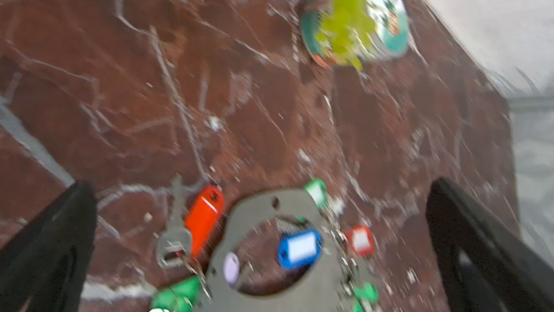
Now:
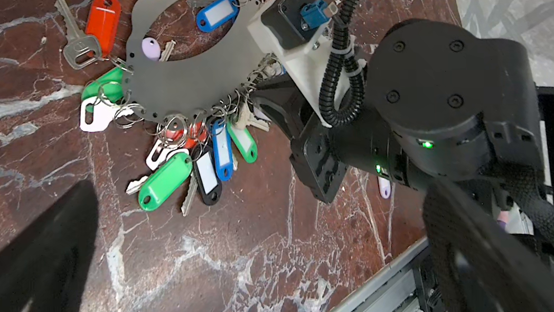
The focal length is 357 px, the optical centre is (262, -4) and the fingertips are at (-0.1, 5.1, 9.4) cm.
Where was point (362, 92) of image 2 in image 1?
out of view
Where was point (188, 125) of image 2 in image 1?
out of view
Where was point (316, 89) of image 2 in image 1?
out of view
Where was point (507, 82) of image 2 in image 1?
out of view
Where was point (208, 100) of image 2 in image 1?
out of view
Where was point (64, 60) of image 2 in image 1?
[154, 249]
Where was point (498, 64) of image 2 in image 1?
out of view
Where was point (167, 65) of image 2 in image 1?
[239, 300]
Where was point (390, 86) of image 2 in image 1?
out of view
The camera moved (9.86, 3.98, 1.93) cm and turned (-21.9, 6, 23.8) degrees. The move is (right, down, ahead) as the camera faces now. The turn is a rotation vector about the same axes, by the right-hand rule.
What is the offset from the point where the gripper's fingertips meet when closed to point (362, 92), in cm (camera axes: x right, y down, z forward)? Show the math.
Same point in image 1: out of view, so can't triangulate
Depth by eye ≈ 24.9 cm
Right of the camera ≈ 7.0 cm
Down from the camera ≈ 6.3 cm
Offset = (right, down, depth) − fingertips = (7.0, 6.3, 24.9) − (-0.1, 5.1, 9.4) = (7.1, 1.2, 15.5) cm
Between the fingers? no
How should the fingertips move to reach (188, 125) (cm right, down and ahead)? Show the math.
Same point in image 1: out of view, so can't triangulate
Depth by eye ≈ 30.5 cm
Right of the camera ≈ -6.3 cm
Down from the camera ≈ 10.3 cm
Offset = (right, down, depth) − fingertips = (-6.3, 10.3, 30.5) − (-0.1, 5.1, 9.4) = (-6.2, 5.2, 21.1) cm
Between the fingers? no
